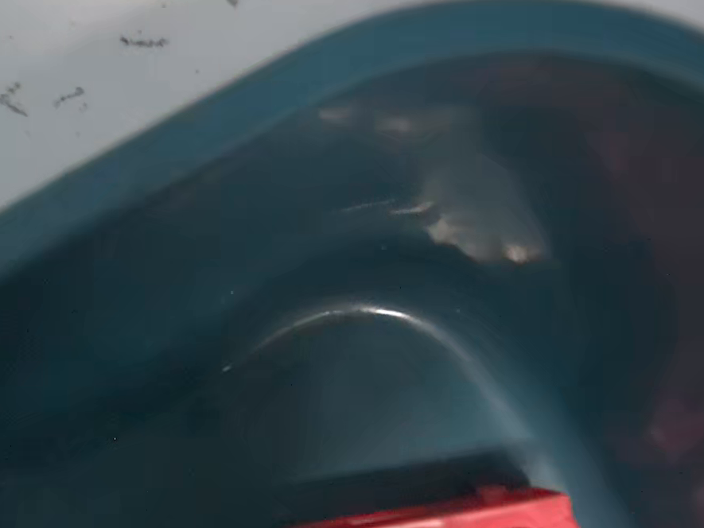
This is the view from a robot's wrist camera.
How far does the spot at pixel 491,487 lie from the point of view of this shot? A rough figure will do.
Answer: It's 113 millimetres away.
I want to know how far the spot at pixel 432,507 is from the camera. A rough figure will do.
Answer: I'd estimate 106 millimetres.
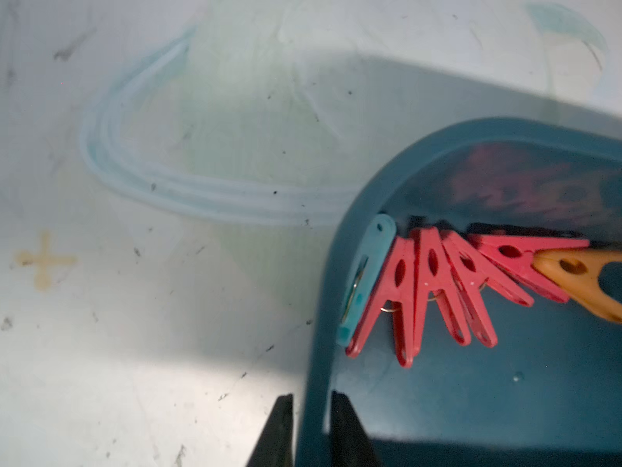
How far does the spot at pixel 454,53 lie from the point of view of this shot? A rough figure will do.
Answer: It's 142 millimetres away.
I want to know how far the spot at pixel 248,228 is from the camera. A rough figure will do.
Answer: I'd estimate 127 millimetres.
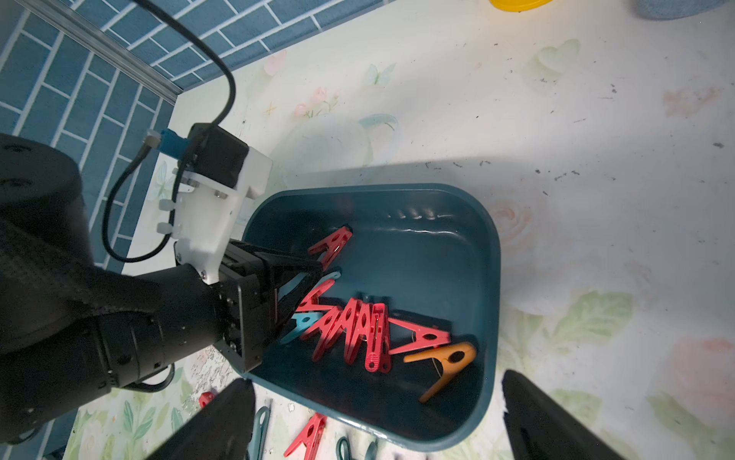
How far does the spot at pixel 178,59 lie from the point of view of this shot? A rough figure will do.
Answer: It's 541 millimetres away.
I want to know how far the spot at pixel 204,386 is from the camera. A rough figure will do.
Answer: I'd estimate 335 millimetres.
